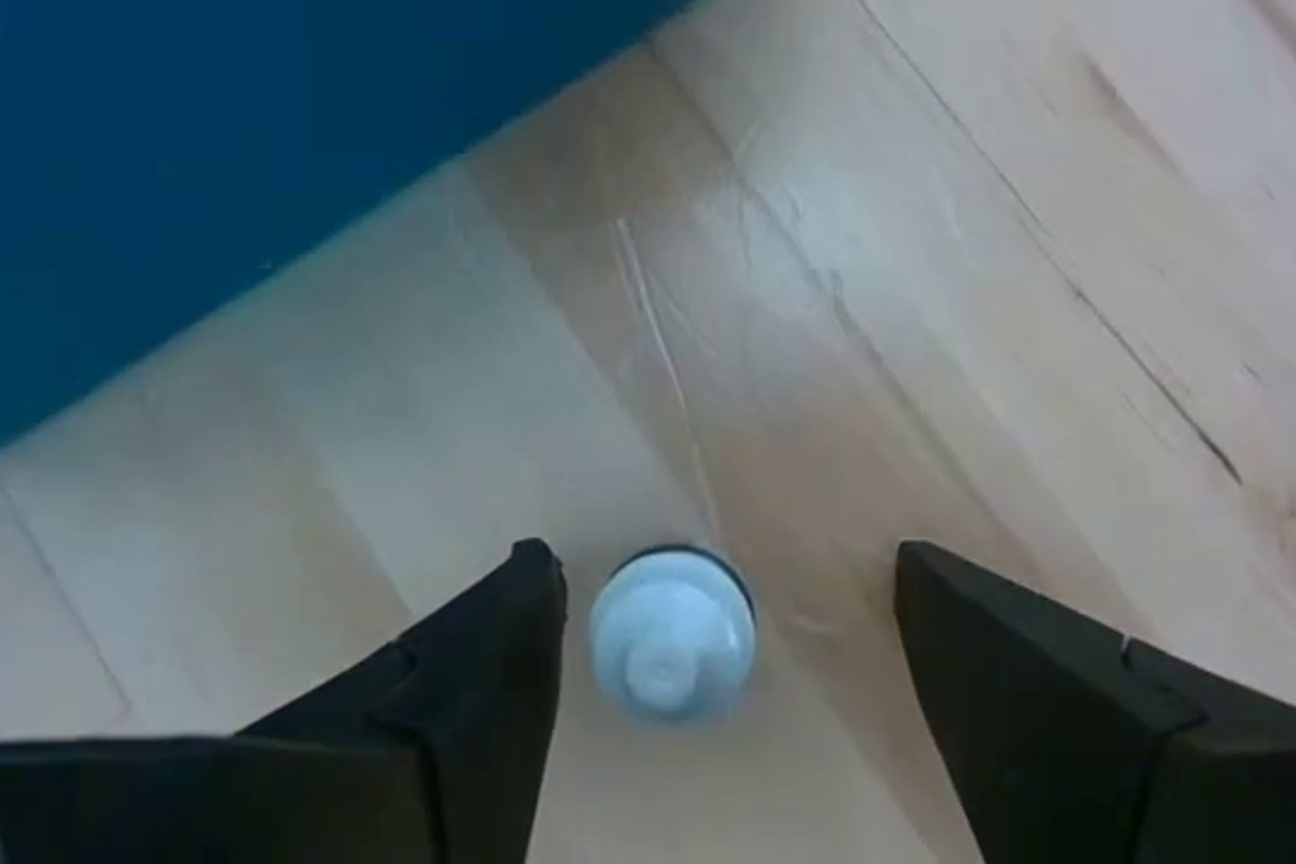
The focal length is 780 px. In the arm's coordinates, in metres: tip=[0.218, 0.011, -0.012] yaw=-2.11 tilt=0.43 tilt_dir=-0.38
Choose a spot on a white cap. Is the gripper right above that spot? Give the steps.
White cap: at (673, 625)
Spot straight below the gripper: (733, 567)
Offset right in the image ≈ -0.007 m
Offset up in the image ≈ -0.003 m
Image right, in the arm's axes = (cos(yaw), sin(yaw)) = (cos(-2.11), sin(-2.11)) = (-0.513, -0.858)
Image up, in the arm's axes = (-sin(yaw), cos(yaw)) = (0.858, -0.513)
Move = offset right × image right + offset up × image up = -0.007 × (-0.513, -0.858) + (-0.003) × (0.858, -0.513) = (0.001, 0.008) m
Target = tip + move = (0.218, 0.011) + (0.001, 0.008) = (0.219, 0.019) m
Distance to move = √(0.001² + 0.008²) = 0.008 m
Lined up (within 0.02 m)? 0.008 < 0.02, so yes
